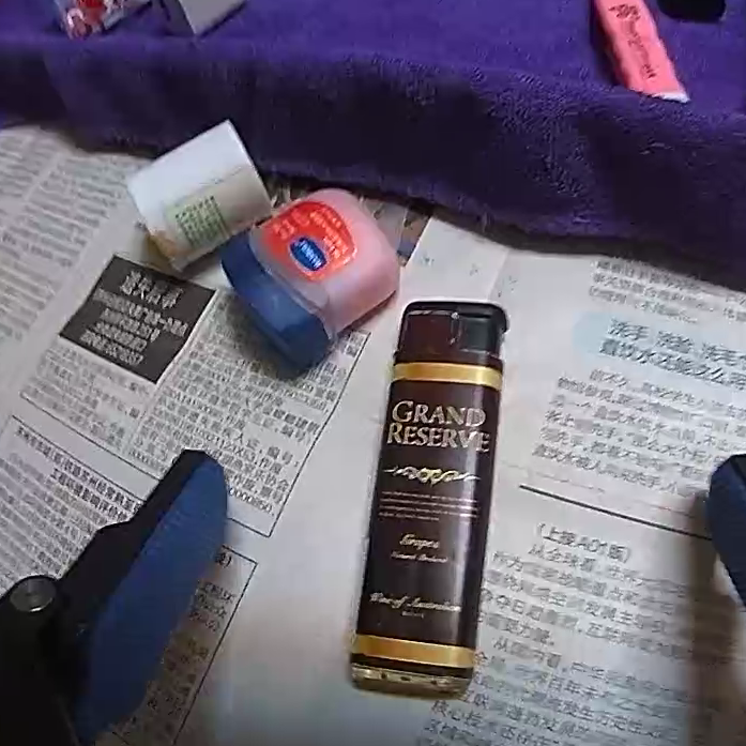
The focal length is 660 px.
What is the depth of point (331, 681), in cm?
10.8
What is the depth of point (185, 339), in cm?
15.7
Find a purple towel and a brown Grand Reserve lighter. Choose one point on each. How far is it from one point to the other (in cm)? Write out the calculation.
Purple towel: at (435, 32), depth ~ 20.9 cm
Brown Grand Reserve lighter: at (435, 493), depth ~ 11.9 cm
Difference across the image ~ 12.3 cm
Depth difference = 20.9 - 11.9 = 9.0 cm
Distance = sqrt(difference across the image**2 + depth difference**2) = sqrt(12.3**2 + 9.0**2) = 15.2 cm
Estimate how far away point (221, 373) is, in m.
0.150
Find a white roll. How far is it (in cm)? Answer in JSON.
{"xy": [197, 192], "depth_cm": 15.2}
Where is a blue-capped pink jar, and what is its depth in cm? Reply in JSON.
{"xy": [309, 273], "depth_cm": 13.9}
